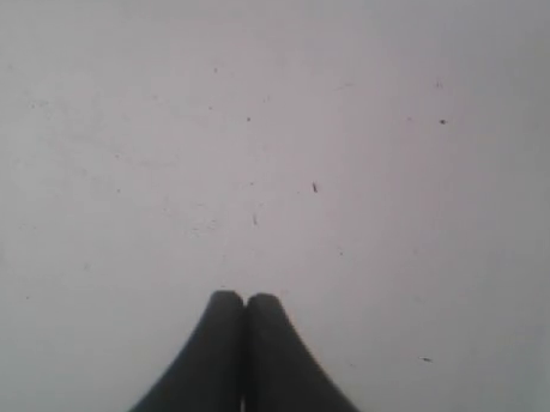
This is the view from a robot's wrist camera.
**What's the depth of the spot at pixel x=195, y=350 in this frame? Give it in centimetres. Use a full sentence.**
The distance from the camera to the spot at pixel x=195, y=350 comes out to 9.3 centimeters.

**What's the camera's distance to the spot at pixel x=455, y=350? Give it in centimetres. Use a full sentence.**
Relative to the camera, the spot at pixel x=455, y=350 sits at a depth of 32.6 centimeters.

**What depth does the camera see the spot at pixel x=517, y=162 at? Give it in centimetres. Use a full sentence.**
Relative to the camera, the spot at pixel x=517, y=162 sits at a depth of 32.5 centimeters.

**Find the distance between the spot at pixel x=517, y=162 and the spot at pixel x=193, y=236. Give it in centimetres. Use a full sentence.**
A string stretched from the spot at pixel x=517, y=162 to the spot at pixel x=193, y=236 would measure 17.8 centimeters.

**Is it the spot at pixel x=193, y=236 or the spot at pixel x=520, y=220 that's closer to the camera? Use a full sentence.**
Of the spot at pixel x=193, y=236 and the spot at pixel x=520, y=220, nearest the camera position is the spot at pixel x=193, y=236.

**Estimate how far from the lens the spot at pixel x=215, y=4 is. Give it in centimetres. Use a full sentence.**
The z-distance from the camera to the spot at pixel x=215, y=4 is 27.6 centimeters.

